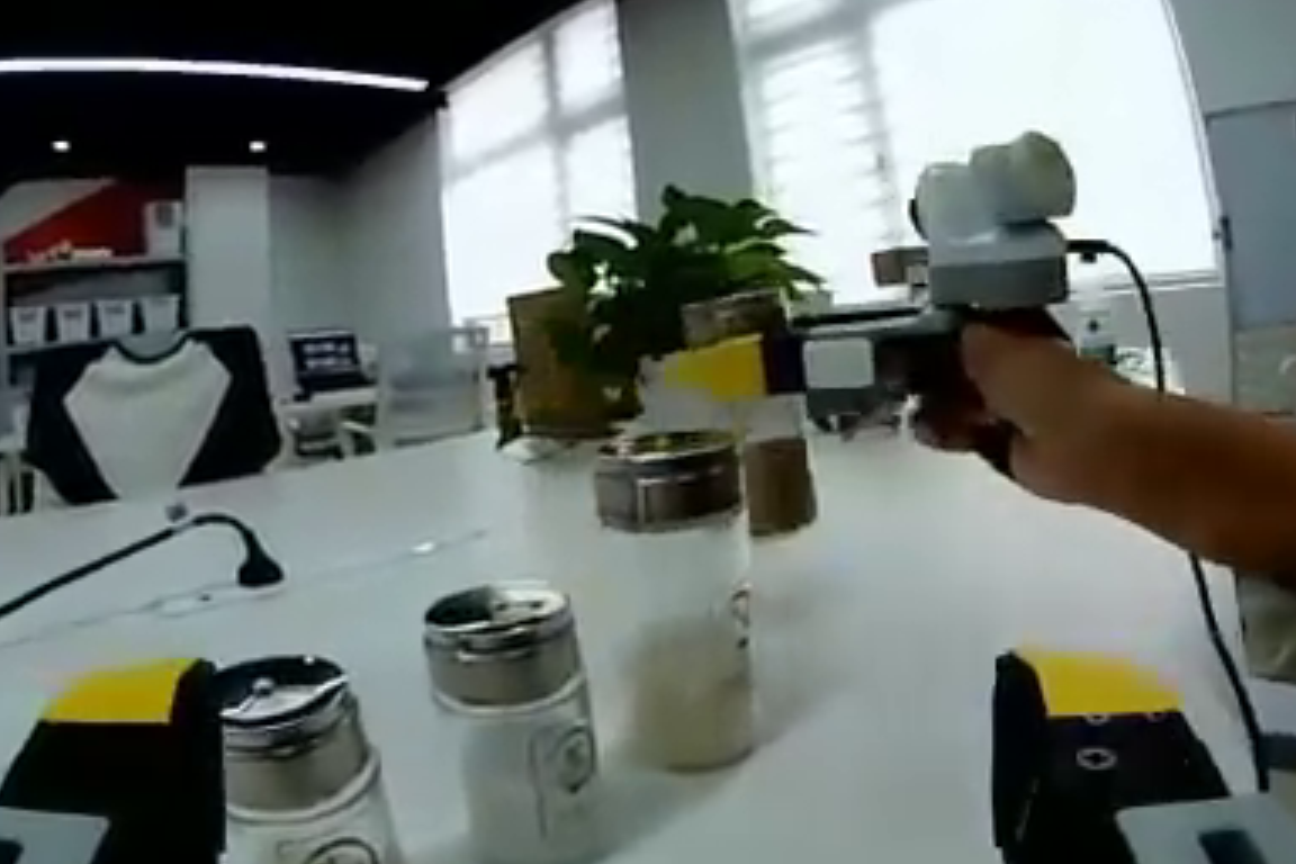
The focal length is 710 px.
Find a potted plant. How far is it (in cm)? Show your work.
Location: (632, 275)
Endpoints: (558, 353), (767, 210)
Apparent size = √((767 - 558)² + (353 - 210)²) = 253 px
Actual size ≈ 36.5 cm
Distance from the camera = focal length · actual size / apparent size = 710 · 36.5 / 253 = 102.4 cm
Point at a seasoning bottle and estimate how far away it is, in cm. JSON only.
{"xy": [504, 663], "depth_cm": 17.5}
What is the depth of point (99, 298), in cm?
390.8
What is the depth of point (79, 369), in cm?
98.1
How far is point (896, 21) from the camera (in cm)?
222.6
